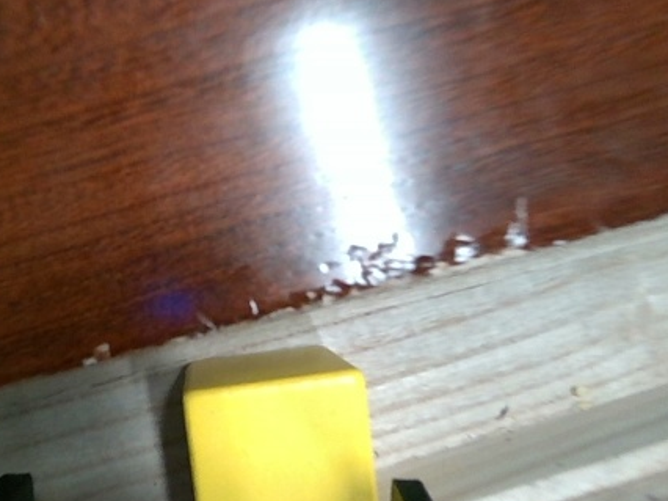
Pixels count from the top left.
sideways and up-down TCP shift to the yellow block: 17 millimeters right and 14 millimeters up.
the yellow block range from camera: 166 millimeters.
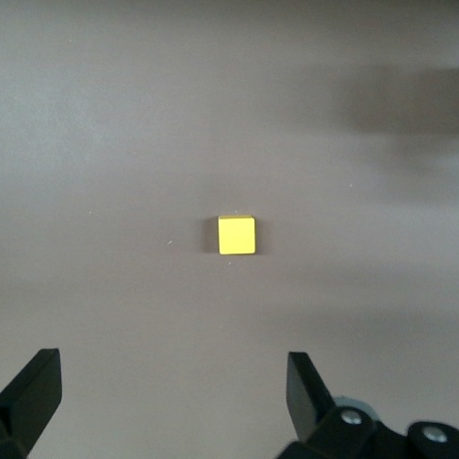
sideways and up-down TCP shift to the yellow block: 63 millimeters right and 2 millimeters up.
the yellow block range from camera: 551 millimeters.
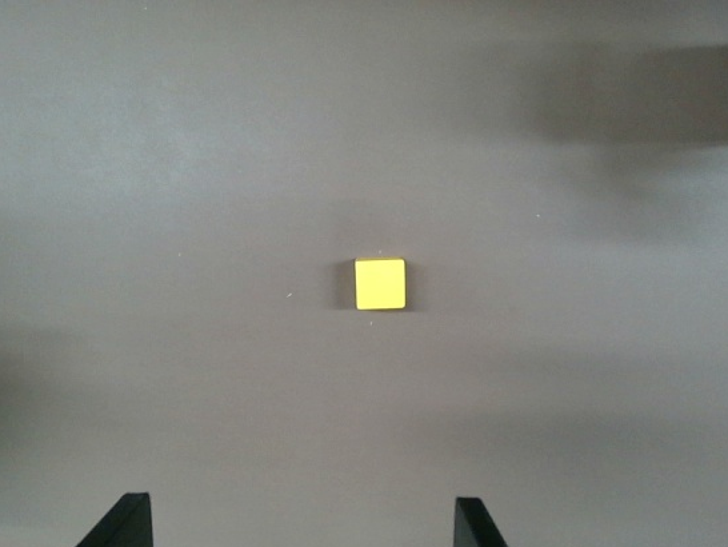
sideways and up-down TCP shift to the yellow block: 56 millimeters right and 63 millimeters up.
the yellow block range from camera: 538 millimeters.
